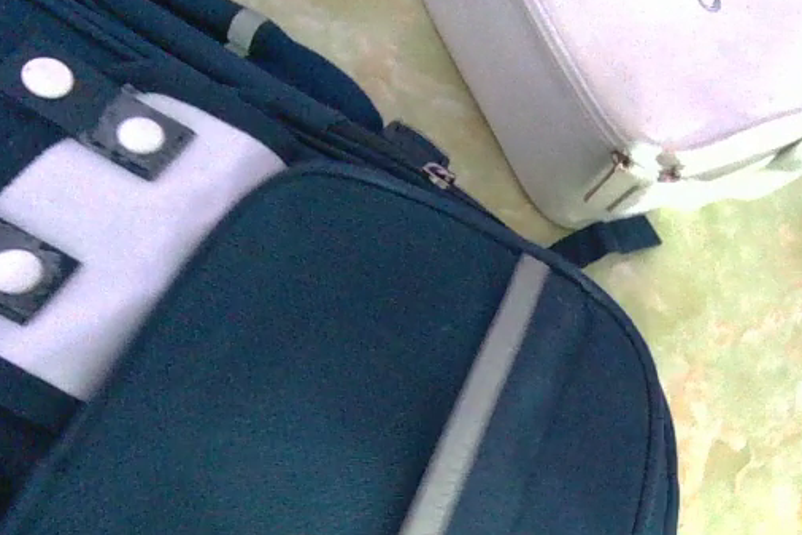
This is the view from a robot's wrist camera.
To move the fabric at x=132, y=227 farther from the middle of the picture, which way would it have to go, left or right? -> left
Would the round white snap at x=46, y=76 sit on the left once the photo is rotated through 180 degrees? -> no
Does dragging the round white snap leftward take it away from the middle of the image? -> yes
